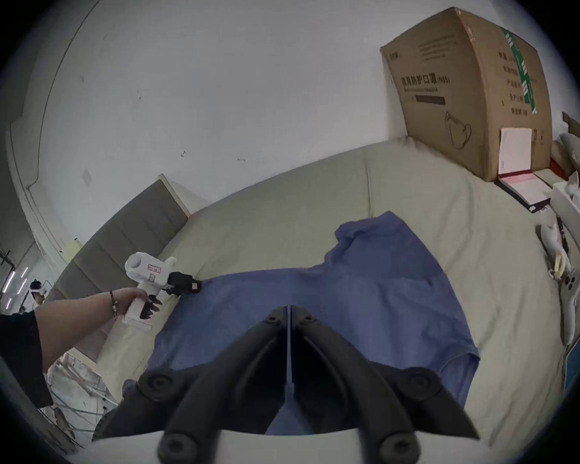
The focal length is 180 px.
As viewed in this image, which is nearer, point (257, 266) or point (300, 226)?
point (257, 266)

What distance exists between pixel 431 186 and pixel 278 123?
0.76m

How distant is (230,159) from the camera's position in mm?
976

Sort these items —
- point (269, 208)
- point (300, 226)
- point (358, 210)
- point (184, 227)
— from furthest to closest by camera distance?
1. point (184, 227)
2. point (269, 208)
3. point (300, 226)
4. point (358, 210)

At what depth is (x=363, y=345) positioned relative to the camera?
202 mm

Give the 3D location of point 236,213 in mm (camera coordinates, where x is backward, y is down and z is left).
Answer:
(-789, -84, 239)

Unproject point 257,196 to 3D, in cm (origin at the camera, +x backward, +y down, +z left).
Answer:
(-84.8, -17.1, 15.6)

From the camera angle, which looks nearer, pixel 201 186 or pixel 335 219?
pixel 335 219

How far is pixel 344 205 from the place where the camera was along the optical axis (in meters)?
0.48

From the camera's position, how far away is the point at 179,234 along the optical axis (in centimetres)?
97.3

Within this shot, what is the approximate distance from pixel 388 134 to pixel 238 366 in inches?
42.17

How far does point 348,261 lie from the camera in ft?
1.07

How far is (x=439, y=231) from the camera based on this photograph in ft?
0.93

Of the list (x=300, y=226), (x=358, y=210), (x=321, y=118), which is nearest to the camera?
(x=358, y=210)

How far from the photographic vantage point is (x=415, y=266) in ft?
0.83

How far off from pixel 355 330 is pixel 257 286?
0.22m

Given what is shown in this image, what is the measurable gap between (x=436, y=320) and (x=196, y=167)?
49.89 inches

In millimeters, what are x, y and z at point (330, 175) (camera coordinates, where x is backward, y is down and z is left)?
(-686, -222, -160)

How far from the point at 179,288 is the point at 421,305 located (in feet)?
1.71

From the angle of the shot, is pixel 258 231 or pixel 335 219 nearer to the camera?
pixel 335 219

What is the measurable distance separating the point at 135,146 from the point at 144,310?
127.2 centimetres

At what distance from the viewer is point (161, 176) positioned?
1036 mm

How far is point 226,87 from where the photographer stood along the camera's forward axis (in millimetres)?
715
